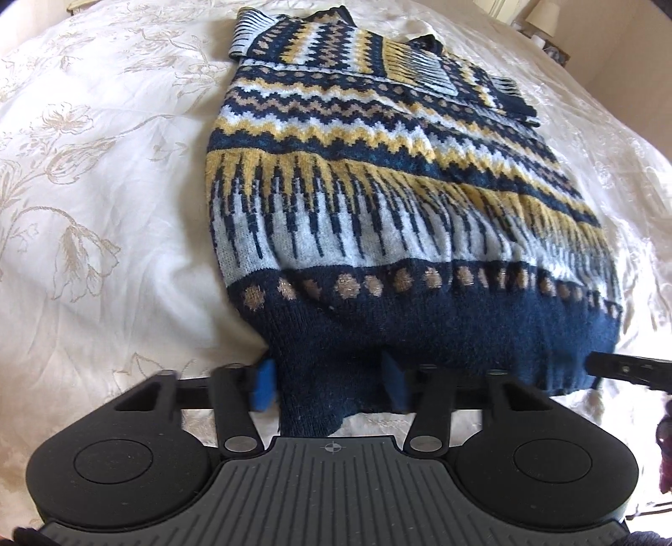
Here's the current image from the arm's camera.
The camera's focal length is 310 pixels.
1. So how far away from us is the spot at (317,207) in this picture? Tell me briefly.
The depth is 15.9 cm.
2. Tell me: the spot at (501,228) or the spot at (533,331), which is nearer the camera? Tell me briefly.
Going with the spot at (533,331).
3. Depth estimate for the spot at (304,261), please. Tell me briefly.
Looks like 14.4 cm.
